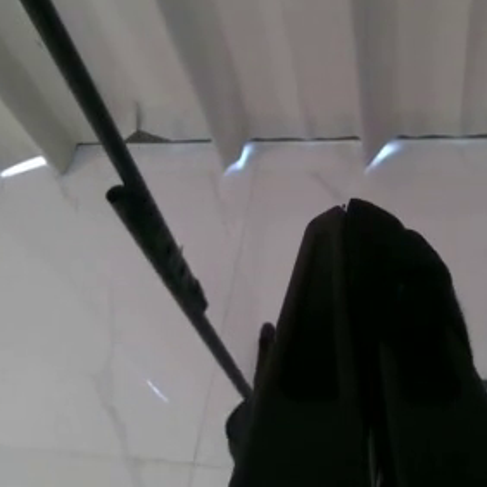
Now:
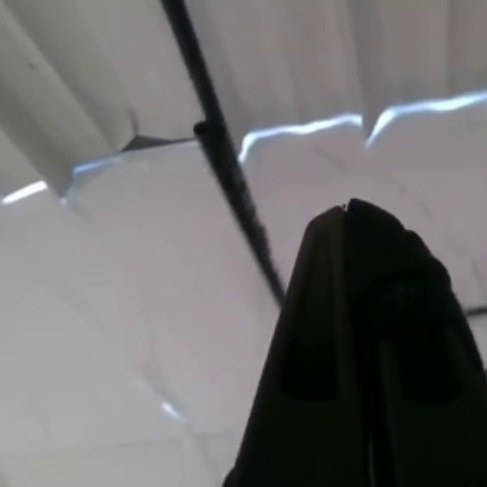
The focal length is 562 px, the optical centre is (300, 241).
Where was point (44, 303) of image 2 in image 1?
[15, 288]
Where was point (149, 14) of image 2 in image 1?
[152, 16]
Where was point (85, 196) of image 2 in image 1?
[76, 182]
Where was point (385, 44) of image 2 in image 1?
[398, 77]
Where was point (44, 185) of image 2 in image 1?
[43, 162]
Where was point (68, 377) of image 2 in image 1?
[21, 370]
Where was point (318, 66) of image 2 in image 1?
[326, 90]
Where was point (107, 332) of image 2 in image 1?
[68, 331]
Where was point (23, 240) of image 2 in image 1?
[9, 219]
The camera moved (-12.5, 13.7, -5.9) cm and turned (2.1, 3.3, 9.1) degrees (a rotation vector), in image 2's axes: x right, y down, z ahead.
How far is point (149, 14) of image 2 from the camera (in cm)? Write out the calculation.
Match in image 1: (152, 16)
Lens distortion: small
With the camera's turn undone = (152, 16) rotated by (-2.1, -3.3, -9.1) degrees = (87, 64)
Disparity in x = 87 - 149 = -62 px
Pixels from centre = 87 - 300 = -213 px
Depth = (focal length · move right - pixels from centre · move ahead) / disparity = (562 · (-12.5) - (-213) · (-5.9)) / (-62) = (-7025 - 1256.7) / (-62) = -8281.7 / (-62) = 133.6 cm
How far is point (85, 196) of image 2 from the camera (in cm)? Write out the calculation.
Match in image 1: (76, 182)
Lens distortion: small
With the camera's turn undone = (76, 182) rotated by (-2.1, -3.3, -9.1) degrees = (33, 241)
Disparity in x = 33 - 85 = -52 px
Pixels from centre = 33 - 300 = -267 px
Depth = (focal length · move right - pixels from centre · move ahead) / disparity = (562 · (-12.5) - (-267) · (-5.9)) / (-52) = (-7025 - 1575.3) / (-52) = -8600.3 / (-52) = 165.4 cm
